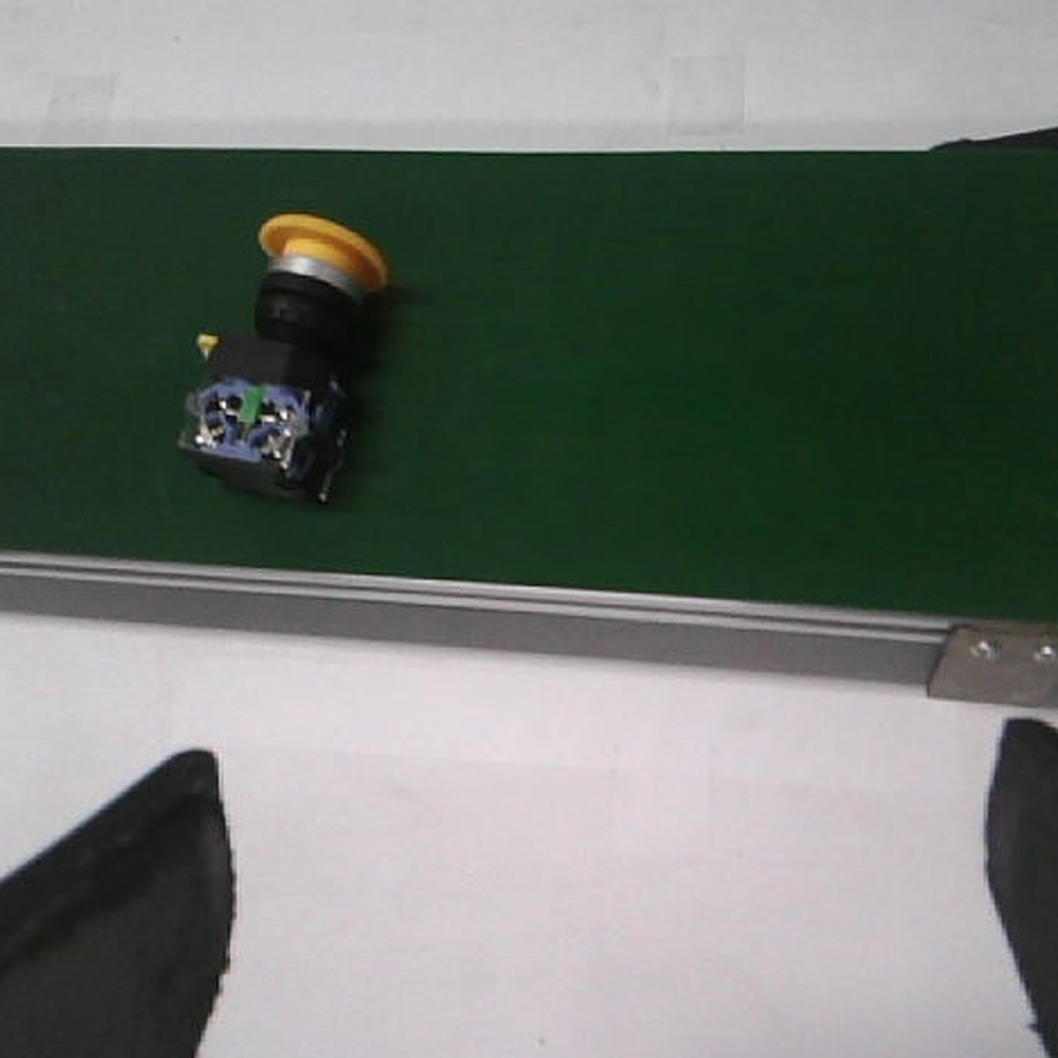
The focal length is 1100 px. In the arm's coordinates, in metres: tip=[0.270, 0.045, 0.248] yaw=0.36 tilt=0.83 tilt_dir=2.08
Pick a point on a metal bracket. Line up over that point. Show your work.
Metal bracket: at (993, 664)
Where the gripper would land: (749, 971)
Gap right in the picture ≈ 0.073 m
Gap up in the picture ≈ 0.070 m
Picture right, in the arm's axes = (cos(yaw), sin(yaw)) = (cos(0.36), sin(0.36)) = (0.936, 0.352)
Picture up, in the arm's axes = (-sin(yaw), cos(yaw)) = (-0.352, 0.936)
Move = gap right × picture right + gap up × picture up = 0.073 × (0.936, 0.352) + 0.070 × (-0.352, 0.936) = (0.044, 0.091) m
New position = tip + move = (0.270, 0.045) + (0.044, 0.091) = (0.314, 0.136) m
Distance to move = √(0.044² + 0.091²) = 0.101 m
Already lined up (within 0.02 m)? 0.101 ≥ 0.02, so no
